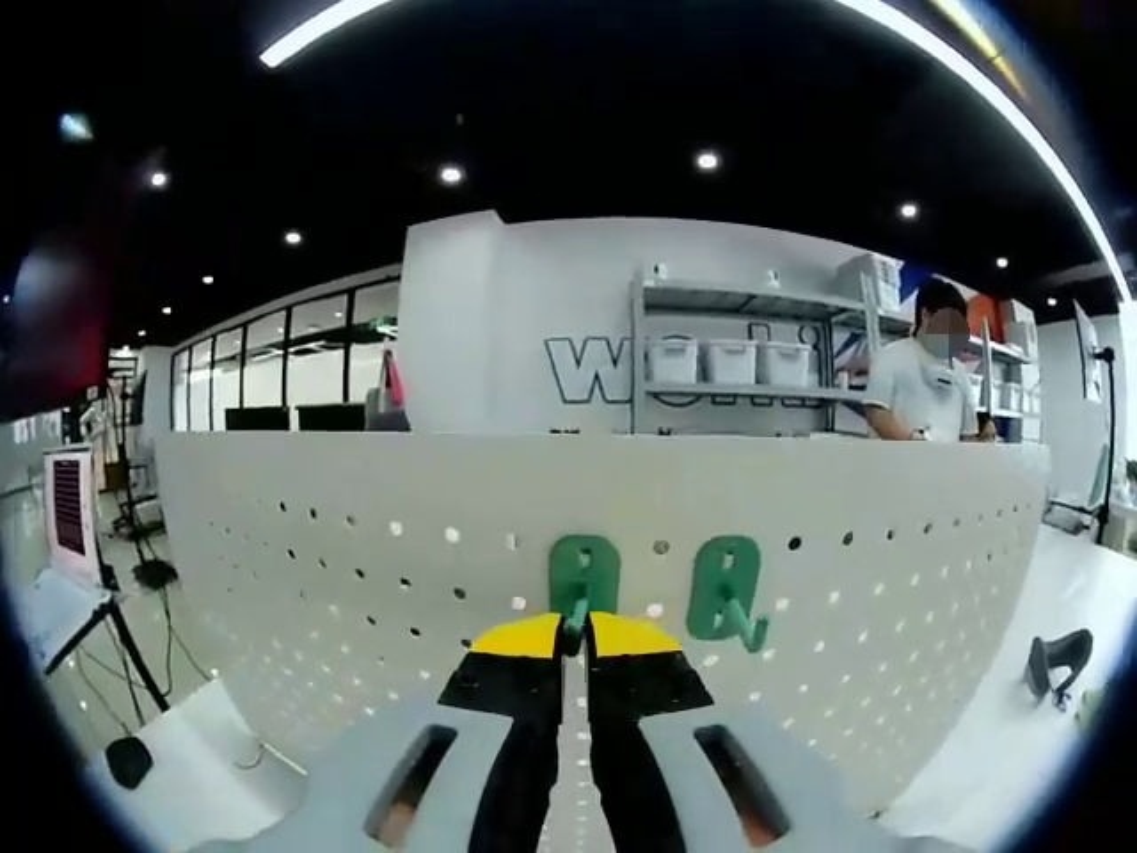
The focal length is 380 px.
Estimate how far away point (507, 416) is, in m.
2.611
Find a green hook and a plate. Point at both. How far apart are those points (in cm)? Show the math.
Green hook: at (581, 578), depth ≈ 12.9 cm
Plate: at (320, 587), depth ≈ 14.9 cm
Difference across the image ≈ 13.5 cm
Depth difference = 14.9 - 12.9 = 2.0 cm
Total distance = sqrt(difference across the image^2 + depth difference^2) = sqrt(13.5^2 + 2.0^2) = 13.6 cm
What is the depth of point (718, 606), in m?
0.124
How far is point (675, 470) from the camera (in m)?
0.121
